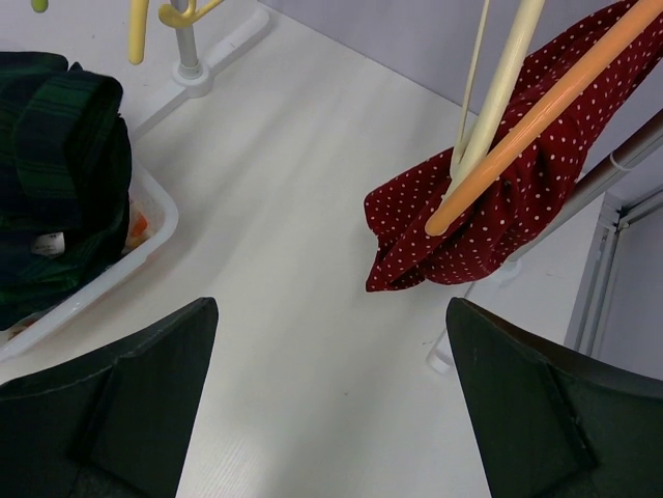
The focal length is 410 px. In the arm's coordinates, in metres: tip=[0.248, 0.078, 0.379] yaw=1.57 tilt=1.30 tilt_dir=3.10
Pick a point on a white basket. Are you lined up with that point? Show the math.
White basket: pixel (157, 206)
Where the gripper would land, going straight down: (286, 396)
Gap right in the picture ≈ -0.156 m
Gap up in the picture ≈ 0.187 m
Picture right, in the arm's axes = (cos(yaw), sin(yaw)) = (cos(1.57), sin(1.57)) = (0.001, 1.000)
Picture up, in the arm's axes = (-sin(yaw), cos(yaw)) = (-1.000, 0.001)
Move = gap right × picture right + gap up × picture up = -0.156 × (0.001, 1.000) + 0.187 × (-1.000, 0.001) = (-0.187, -0.156) m
Target = tip + move = (0.248, 0.078) + (-0.187, -0.156) = (0.061, -0.078) m
Distance to move = √((-0.187)² + (-0.156)²) = 0.244 m
Lined up (within 0.02 m)? 0.244 ≥ 0.02, so no
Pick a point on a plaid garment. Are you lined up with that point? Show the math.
Plaid garment: pixel (65, 149)
Where the gripper would land, going straight down: (286, 396)
Gap right in the picture ≈ -0.191 m
Gap up in the picture ≈ 0.161 m
Picture right, in the arm's axes = (cos(yaw), sin(yaw)) = (cos(1.57), sin(1.57)) = (0.001, 1.000)
Picture up, in the arm's axes = (-sin(yaw), cos(yaw)) = (-1.000, 0.001)
Move = gap right × picture right + gap up × picture up = -0.191 × (0.001, 1.000) + 0.161 × (-1.000, 0.001) = (-0.161, -0.191) m
Target = tip + move = (0.248, 0.078) + (-0.161, -0.191) = (0.087, -0.113) m
Distance to move = √((-0.161)² + (-0.191)²) = 0.250 m
Lined up (within 0.02 m)? 0.250 ≥ 0.02, so no
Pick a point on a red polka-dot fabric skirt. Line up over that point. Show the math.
Red polka-dot fabric skirt: pixel (525, 197)
Where the gripper would land, going straight down: (286, 396)
Gap right in the picture ≈ 0.140 m
Gap up in the picture ≈ 0.100 m
Picture right, in the arm's axes = (cos(yaw), sin(yaw)) = (cos(1.57), sin(1.57)) = (0.001, 1.000)
Picture up, in the arm's axes = (-sin(yaw), cos(yaw)) = (-1.000, 0.001)
Move = gap right × picture right + gap up × picture up = 0.140 × (0.001, 1.000) + 0.100 × (-1.000, 0.001) = (-0.100, 0.140) m
Target = tip + move = (0.248, 0.078) + (-0.100, 0.140) = (0.148, 0.218) m
Distance to move = √((-0.100)² + 0.140²) = 0.172 m
Lined up before the move (within 0.02 m)? 0.172 ≥ 0.02, so no
